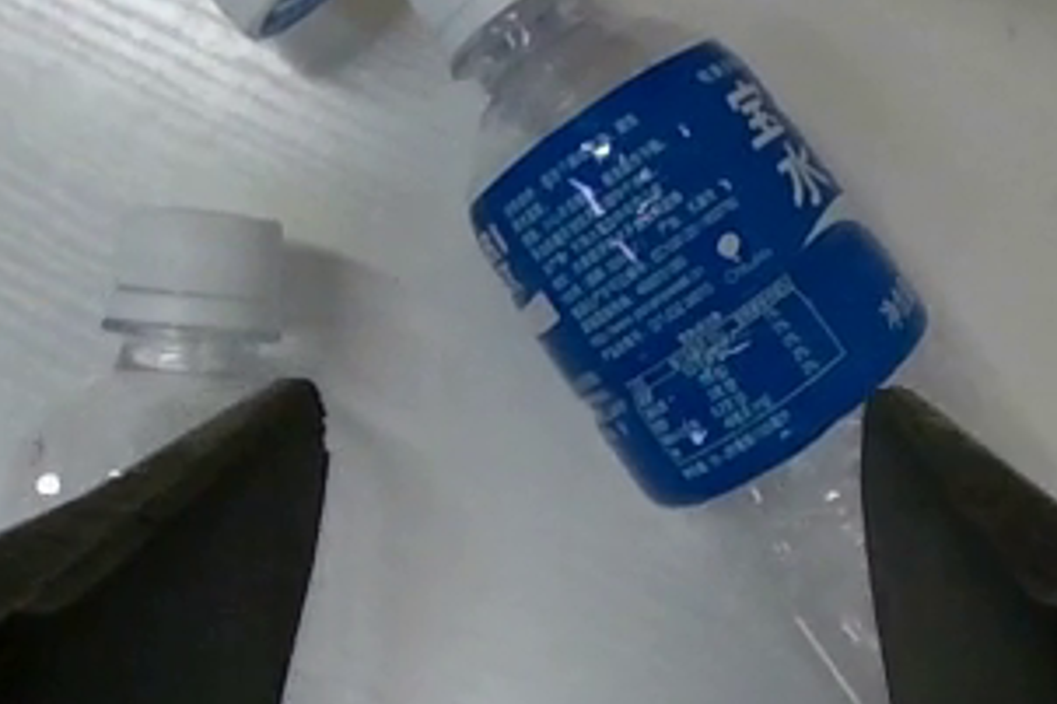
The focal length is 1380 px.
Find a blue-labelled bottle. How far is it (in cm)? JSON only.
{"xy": [673, 239], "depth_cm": 23.2}
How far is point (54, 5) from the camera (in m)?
0.285
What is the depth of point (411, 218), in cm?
29.1
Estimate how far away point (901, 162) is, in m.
0.300
